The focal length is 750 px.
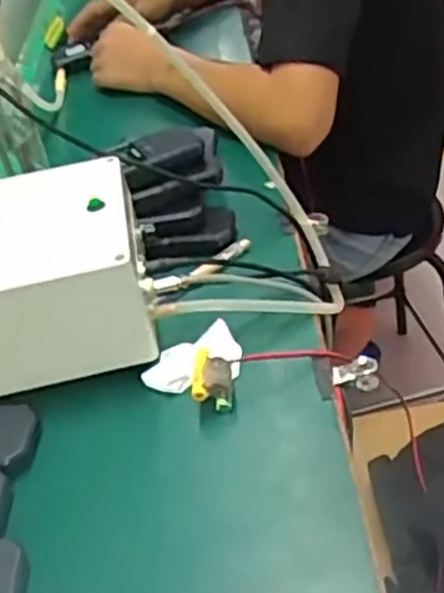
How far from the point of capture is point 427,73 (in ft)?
3.170

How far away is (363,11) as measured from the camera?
2.795 feet

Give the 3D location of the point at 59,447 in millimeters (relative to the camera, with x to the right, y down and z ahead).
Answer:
(-111, 105, 525)

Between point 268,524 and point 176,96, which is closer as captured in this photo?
point 268,524

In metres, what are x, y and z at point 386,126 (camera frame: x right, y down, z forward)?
(0.207, -0.213, 0.947)

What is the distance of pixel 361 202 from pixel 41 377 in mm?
563

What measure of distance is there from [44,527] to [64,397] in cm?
10.9

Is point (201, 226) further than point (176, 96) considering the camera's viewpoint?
No

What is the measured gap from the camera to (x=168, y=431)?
1.758ft

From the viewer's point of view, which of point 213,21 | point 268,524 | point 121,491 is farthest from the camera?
point 213,21

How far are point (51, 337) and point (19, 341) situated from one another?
0.022m

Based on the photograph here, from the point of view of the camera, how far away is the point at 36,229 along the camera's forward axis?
555 millimetres

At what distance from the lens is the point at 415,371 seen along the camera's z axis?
1584mm

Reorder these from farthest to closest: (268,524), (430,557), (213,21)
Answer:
(213,21) > (430,557) > (268,524)

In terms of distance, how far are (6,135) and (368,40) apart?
43.4 cm

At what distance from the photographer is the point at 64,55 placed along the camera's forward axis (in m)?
1.089

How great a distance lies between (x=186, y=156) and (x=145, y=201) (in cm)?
5.4

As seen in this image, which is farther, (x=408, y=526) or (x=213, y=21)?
(x=213, y=21)

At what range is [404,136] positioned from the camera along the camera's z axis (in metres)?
0.974

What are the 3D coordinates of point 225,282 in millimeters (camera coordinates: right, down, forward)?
(3, -10, 576)

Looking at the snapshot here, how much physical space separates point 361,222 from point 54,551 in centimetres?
69.0

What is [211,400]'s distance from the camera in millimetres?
533

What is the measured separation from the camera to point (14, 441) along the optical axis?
517mm
